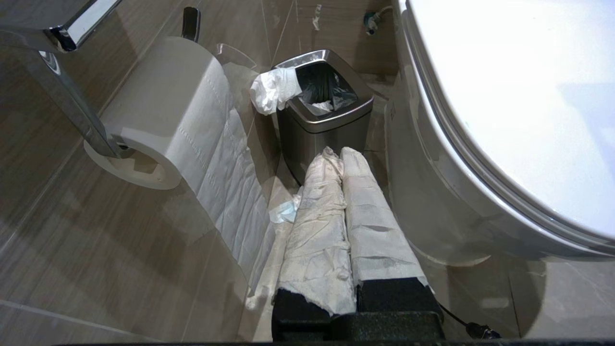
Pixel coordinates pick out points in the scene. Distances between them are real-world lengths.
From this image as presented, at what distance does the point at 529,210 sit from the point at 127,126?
0.39 meters

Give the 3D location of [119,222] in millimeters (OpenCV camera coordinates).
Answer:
(-177, 43, 294)

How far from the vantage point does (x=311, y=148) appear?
0.68 metres

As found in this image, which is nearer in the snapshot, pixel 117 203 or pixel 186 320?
pixel 117 203

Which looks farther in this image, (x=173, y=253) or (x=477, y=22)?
(x=477, y=22)

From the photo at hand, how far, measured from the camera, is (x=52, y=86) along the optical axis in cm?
14.1

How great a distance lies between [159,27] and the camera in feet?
1.02

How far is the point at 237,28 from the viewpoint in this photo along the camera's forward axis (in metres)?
0.51

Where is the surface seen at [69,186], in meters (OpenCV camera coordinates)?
(-0.180, 0.007, 0.236)

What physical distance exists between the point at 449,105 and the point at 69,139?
0.42 m

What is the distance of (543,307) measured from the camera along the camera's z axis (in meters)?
0.66

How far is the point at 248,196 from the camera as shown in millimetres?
360

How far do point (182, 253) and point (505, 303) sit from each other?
2.163 feet

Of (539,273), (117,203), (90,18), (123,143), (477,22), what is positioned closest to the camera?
(90,18)

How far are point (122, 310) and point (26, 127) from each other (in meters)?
0.20

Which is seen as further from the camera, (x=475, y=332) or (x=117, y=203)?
(x=475, y=332)

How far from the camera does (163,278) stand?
0.38 m

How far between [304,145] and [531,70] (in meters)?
0.41

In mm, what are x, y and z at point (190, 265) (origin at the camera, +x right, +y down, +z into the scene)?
(-167, 127, 447)

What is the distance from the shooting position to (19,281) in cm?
20.7

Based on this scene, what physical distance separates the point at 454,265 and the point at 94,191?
0.71 meters

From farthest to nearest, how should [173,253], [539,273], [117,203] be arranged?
[539,273] → [173,253] → [117,203]

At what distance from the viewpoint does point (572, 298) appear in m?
0.67
